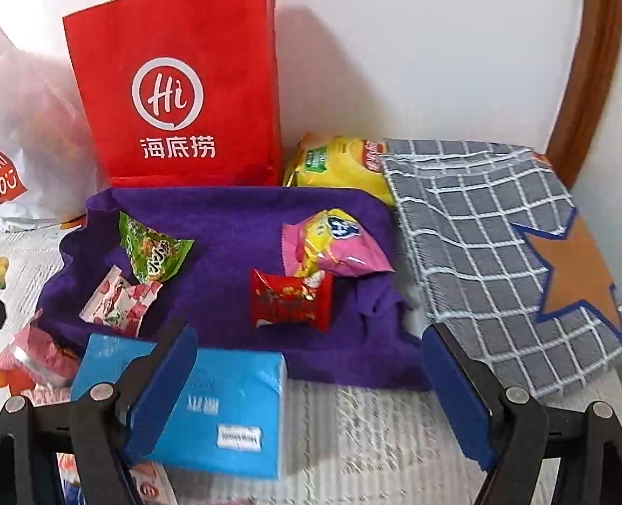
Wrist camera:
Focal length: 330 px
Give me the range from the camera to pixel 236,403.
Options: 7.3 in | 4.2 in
7.3 in
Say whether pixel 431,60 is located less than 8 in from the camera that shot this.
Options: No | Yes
No
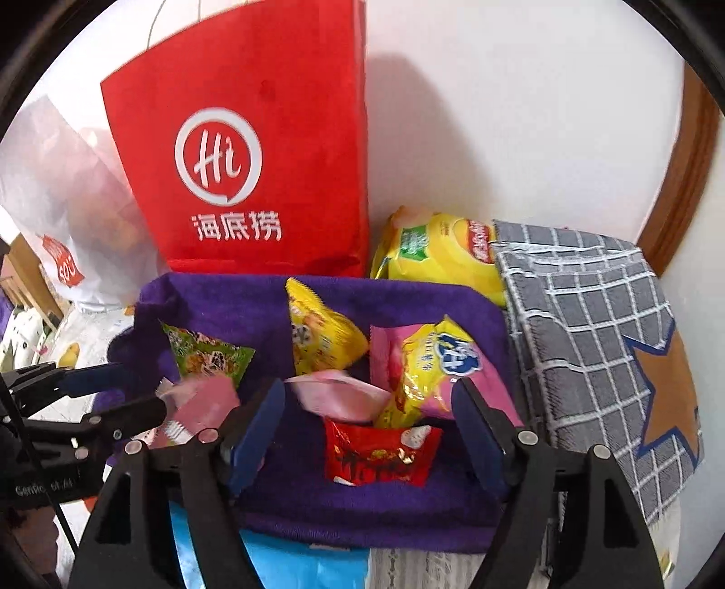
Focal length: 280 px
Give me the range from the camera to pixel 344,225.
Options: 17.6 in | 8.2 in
8.2 in
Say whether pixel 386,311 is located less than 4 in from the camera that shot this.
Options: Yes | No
No
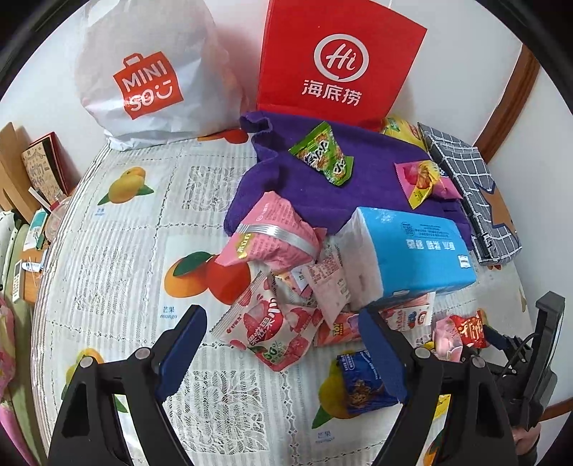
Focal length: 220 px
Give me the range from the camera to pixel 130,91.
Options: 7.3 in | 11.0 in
7.3 in
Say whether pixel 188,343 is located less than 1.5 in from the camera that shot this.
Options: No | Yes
No
